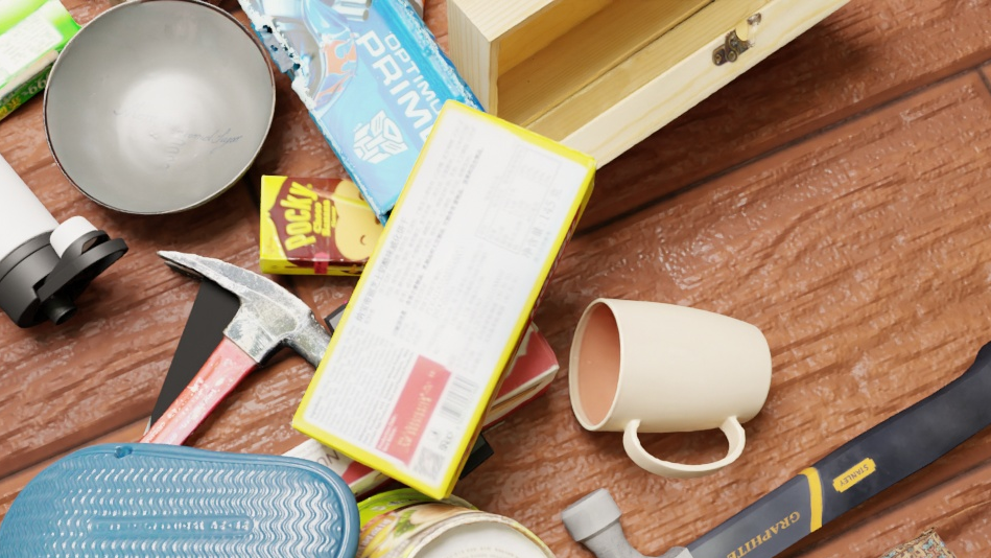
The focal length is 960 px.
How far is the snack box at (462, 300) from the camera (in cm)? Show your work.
Edges: (532, 131), (371, 468)
Actual size parallel to the image plane ≈ 20.5 cm
Size in the image = sqrt((532 - 371)^2 + (468 - 131)^2) = 373 px
Depth = focal length * actual size / size in the image = 960 * 20.5 / 373 = 52.8 cm
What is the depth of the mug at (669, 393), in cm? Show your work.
Edges: (569, 388), (770, 388)
Actual size parallel to the image plane ≈ 12.4 cm
Size in the image = 770 - 569 = 201 px
Depth = focal length * actual size / size in the image = 960 * 12.4 / 201 = 59.2 cm
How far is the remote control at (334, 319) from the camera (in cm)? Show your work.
Edges: (339, 305), (480, 465)
Actual size parallel to the image plane ≈ 12.3 cm
Size in the image = sqrt((480 - 339)^2 + (465 - 305)^2) = 213 px
Depth = focal length * actual size / size in the image = 960 * 12.3 / 213 = 55.4 cm
